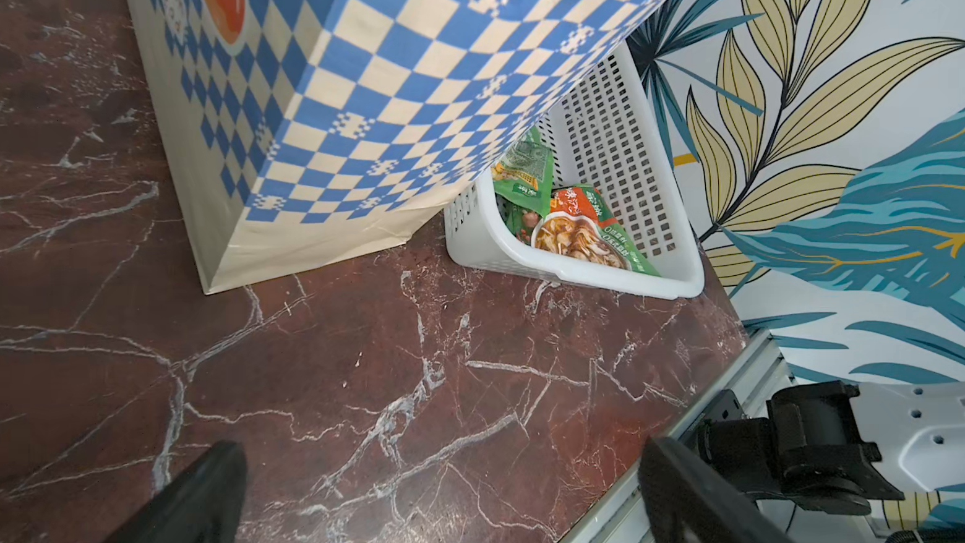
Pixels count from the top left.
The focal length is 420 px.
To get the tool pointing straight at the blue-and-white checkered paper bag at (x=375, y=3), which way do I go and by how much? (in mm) left: 16, up: 86
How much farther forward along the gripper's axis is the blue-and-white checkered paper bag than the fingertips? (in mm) 49
